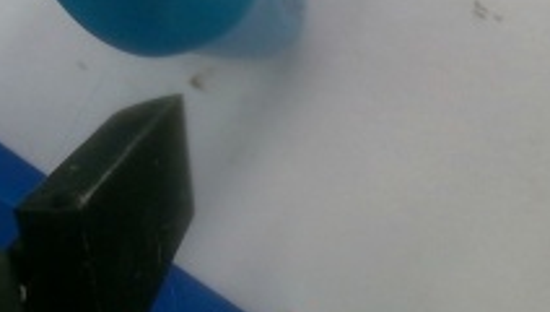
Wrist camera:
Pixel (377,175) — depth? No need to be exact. 29 cm
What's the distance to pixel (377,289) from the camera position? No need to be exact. 30 cm
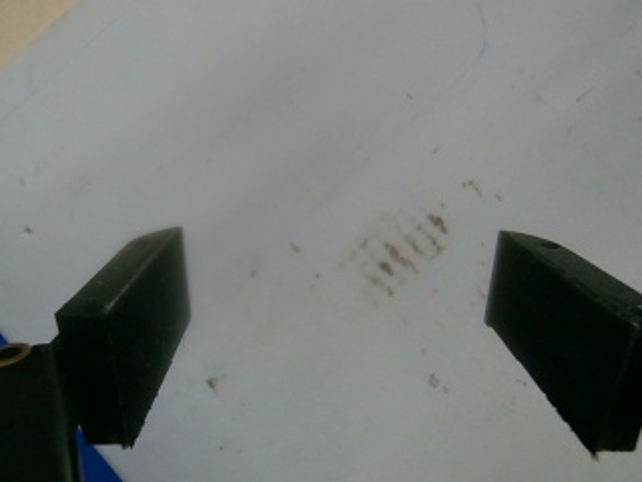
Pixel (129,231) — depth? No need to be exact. 28 cm
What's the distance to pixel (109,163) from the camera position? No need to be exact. 28 cm
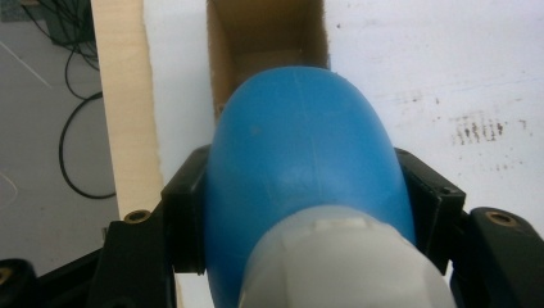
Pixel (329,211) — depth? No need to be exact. 6 cm
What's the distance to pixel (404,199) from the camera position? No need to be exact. 8 cm
